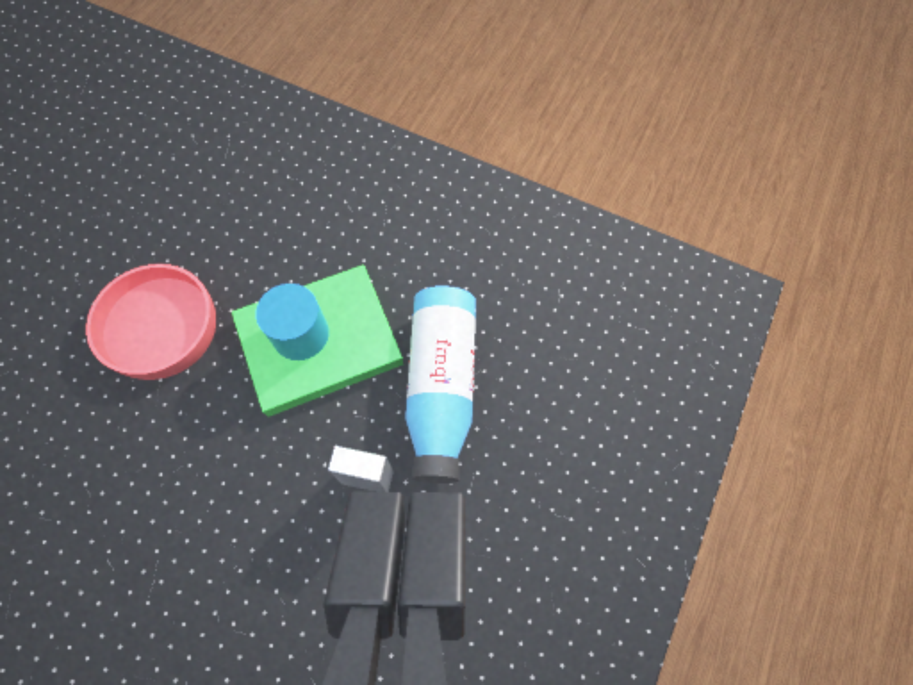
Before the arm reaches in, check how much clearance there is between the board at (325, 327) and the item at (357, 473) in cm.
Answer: 5.2
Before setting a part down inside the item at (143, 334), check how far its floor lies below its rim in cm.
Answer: 1.5
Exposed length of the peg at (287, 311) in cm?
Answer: 3.9
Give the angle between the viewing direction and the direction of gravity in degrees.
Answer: 22
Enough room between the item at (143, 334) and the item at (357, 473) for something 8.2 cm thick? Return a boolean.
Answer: True
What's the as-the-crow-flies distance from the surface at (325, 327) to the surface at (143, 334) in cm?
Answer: 14.1
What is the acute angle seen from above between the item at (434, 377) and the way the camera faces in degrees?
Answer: 1
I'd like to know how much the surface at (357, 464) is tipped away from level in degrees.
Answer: 1
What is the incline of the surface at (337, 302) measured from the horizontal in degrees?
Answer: 0
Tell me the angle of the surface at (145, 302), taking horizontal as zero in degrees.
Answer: 0
